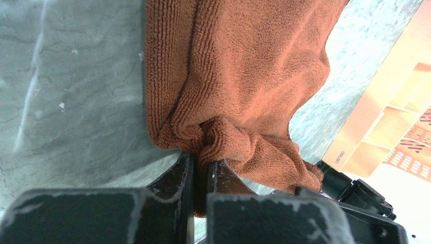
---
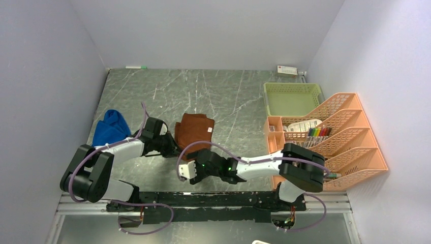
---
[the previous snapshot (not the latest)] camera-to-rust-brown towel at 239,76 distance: 133 mm
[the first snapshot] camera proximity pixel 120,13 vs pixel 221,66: pixel 120,13
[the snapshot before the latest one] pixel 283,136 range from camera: 217 mm
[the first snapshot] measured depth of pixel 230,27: 113 mm
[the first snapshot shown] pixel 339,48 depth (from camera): 227 mm
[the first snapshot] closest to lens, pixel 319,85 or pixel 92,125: pixel 92,125
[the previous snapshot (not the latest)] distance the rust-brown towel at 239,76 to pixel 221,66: 21 mm
